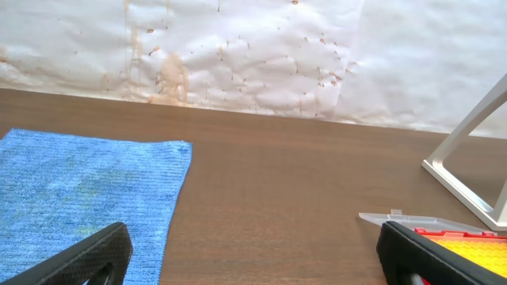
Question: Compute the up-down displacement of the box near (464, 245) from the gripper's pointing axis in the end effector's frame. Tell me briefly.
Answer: That's 0.136 m down, gripper frame.

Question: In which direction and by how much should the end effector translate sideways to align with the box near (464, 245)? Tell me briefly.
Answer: My estimate is 0.214 m to the right.

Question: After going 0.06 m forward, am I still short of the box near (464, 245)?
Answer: Yes.

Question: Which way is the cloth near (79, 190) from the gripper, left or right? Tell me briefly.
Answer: Looks like left.

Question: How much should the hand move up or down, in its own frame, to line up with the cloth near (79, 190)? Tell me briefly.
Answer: Move the gripper 0.127 m down.

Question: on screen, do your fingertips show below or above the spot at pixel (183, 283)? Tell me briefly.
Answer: The fingertips appear above the spot at pixel (183, 283) in the image.

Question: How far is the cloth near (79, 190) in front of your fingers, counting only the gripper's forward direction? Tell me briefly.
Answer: 0.181 m in the pointing direction.

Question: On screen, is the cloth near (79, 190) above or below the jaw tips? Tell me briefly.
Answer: In the photo, the cloth near (79, 190) is above the jaw tips.

